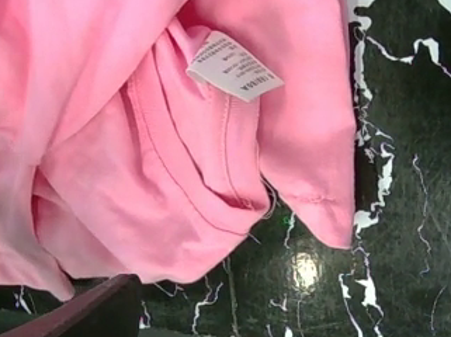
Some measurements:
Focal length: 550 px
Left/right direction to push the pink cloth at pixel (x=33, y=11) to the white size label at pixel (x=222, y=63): right.
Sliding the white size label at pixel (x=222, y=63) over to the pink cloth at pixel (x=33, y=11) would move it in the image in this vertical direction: up.
